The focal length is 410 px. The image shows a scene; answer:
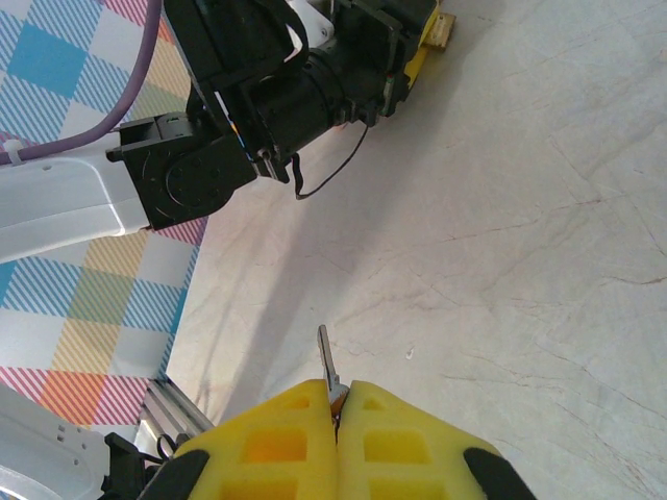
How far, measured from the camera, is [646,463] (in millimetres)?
187

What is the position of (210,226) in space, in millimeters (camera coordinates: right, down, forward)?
(-207, -44, 716)

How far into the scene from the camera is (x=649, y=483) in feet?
0.604

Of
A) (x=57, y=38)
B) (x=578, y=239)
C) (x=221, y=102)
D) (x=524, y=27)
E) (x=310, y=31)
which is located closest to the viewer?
(x=578, y=239)

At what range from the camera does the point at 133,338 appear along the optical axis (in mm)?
736

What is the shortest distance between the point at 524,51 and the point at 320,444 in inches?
12.86

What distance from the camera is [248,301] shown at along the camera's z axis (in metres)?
0.530

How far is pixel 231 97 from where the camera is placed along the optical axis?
25.7cm

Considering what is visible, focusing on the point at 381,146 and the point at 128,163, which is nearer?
the point at 128,163

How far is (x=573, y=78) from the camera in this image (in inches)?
10.34

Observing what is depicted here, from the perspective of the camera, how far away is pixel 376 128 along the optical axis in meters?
0.413

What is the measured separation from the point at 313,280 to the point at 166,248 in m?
0.442

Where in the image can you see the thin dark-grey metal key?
[327, 358]

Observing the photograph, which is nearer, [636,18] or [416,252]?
[636,18]

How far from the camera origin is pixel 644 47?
23.4 cm

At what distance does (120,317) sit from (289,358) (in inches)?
17.30

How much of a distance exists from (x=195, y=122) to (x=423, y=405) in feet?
0.815

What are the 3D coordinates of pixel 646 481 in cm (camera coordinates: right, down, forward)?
(14.4, 10.5, 18.5)
